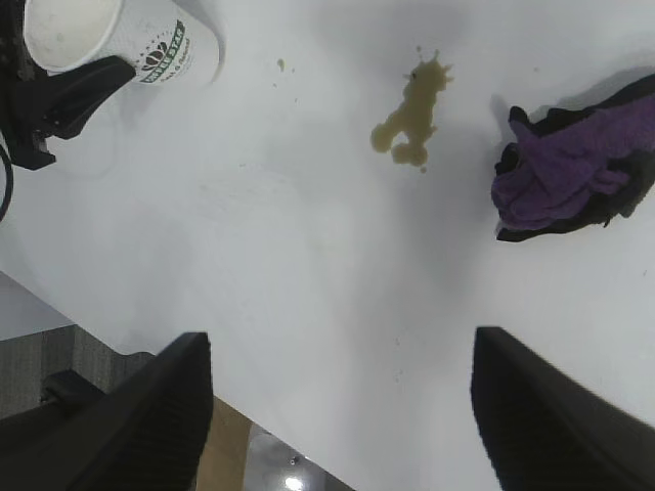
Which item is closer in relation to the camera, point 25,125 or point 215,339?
point 25,125

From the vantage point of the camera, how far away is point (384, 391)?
1.229ft

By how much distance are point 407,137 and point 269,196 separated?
130 mm

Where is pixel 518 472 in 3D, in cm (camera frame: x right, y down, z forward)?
(3.4, 4.4, 9.7)

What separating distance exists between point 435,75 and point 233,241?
0.218m

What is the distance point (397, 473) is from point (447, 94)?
261 mm

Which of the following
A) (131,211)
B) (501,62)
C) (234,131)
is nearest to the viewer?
(501,62)

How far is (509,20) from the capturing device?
1.014 ft

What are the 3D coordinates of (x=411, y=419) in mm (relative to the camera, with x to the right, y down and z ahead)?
(56, 129, 363)

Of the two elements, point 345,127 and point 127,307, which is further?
point 127,307

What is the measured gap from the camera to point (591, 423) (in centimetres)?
7.9

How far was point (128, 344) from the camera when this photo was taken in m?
0.549

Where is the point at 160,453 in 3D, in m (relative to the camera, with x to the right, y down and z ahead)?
(-0.029, 0.038, 0.091)

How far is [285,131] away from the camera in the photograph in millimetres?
412

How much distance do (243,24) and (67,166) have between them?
0.292 metres

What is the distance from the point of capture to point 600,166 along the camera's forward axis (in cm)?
24.9

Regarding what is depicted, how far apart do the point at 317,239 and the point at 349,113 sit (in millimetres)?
98

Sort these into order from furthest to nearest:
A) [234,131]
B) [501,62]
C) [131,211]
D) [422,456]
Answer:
[131,211] > [234,131] > [422,456] > [501,62]

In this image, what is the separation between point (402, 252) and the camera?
361 mm

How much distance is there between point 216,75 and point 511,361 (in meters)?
0.405

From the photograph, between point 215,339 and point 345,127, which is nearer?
point 345,127

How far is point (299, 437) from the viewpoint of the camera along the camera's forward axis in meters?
0.422

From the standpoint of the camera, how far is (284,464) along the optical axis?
1.472ft
